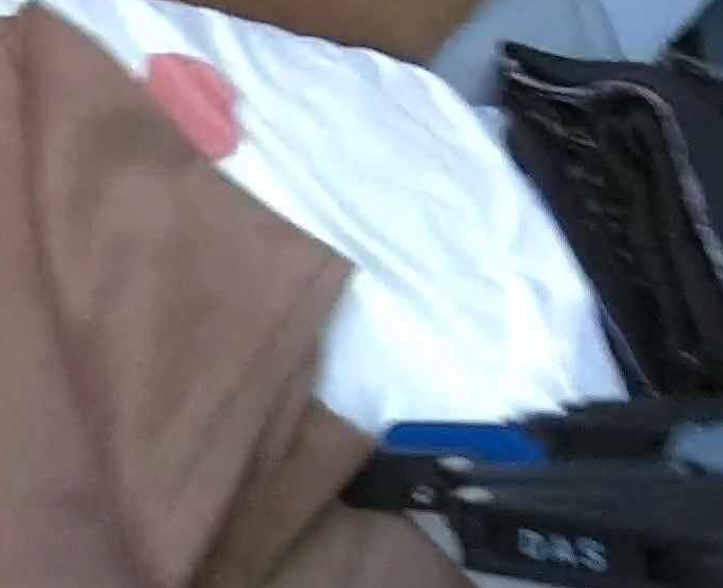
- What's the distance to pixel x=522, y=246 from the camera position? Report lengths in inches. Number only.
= 14.7
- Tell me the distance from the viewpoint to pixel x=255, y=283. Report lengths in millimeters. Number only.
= 235
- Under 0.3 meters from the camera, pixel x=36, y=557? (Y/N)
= Y.
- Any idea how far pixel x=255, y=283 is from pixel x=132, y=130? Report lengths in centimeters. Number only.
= 6.8
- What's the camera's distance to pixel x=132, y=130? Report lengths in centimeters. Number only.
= 24.8
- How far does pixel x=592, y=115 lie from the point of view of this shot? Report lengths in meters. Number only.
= 0.387
